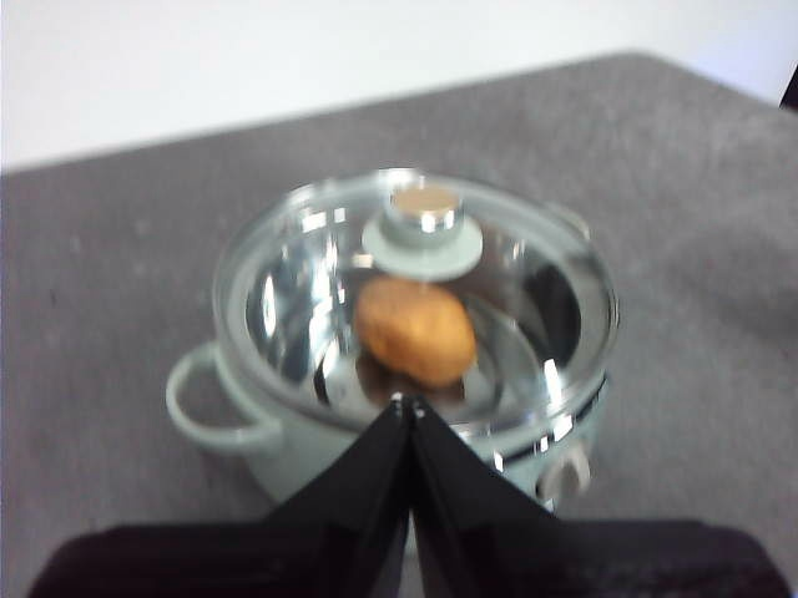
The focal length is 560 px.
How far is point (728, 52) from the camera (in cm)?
120.7
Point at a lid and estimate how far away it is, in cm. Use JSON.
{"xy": [525, 274], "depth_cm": 40.0}
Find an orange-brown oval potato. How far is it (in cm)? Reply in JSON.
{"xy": [414, 324], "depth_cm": 37.2}
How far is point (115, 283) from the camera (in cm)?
55.2
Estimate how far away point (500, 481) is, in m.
0.090
